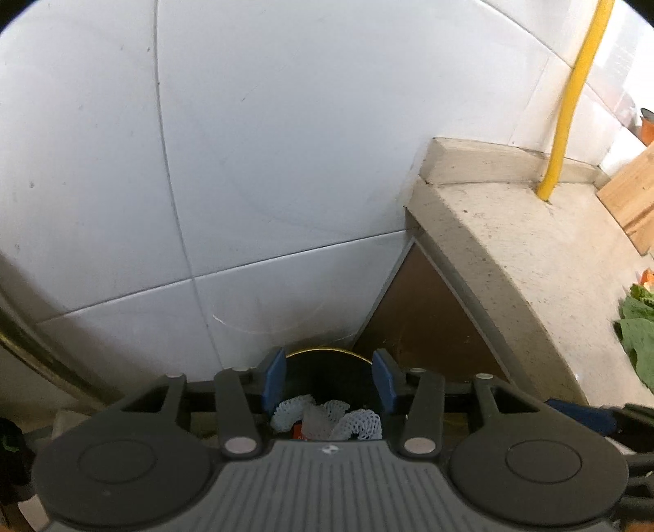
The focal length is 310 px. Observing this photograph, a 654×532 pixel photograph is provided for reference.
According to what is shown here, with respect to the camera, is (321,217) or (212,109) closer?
(212,109)

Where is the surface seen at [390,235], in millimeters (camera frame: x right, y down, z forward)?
(66, -51, 318)

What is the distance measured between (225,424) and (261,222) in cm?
18.2

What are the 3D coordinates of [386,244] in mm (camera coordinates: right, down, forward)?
(63, -43, 328)

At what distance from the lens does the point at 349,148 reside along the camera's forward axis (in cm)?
20.5

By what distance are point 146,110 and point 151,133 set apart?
15 mm

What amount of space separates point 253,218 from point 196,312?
0.394ft

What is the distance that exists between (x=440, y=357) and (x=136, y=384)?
393 mm

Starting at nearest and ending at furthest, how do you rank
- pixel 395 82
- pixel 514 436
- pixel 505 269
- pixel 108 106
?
pixel 514 436 → pixel 108 106 → pixel 395 82 → pixel 505 269

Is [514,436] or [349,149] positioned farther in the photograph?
[349,149]

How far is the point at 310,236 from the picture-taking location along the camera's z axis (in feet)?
0.875

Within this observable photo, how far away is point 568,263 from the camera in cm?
23.3

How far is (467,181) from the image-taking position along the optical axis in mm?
266

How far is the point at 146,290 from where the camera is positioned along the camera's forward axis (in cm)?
22.5

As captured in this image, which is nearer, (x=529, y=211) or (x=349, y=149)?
(x=349, y=149)

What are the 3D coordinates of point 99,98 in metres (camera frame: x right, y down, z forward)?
(-0.117, -0.094, 0.099)

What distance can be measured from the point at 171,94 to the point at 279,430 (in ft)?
1.772

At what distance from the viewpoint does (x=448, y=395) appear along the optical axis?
0.308ft

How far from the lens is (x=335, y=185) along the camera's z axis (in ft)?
0.758

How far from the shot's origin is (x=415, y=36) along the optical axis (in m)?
0.142

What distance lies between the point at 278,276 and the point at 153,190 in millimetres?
153

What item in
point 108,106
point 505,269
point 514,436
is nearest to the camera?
point 514,436

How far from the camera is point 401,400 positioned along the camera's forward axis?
3.84 inches
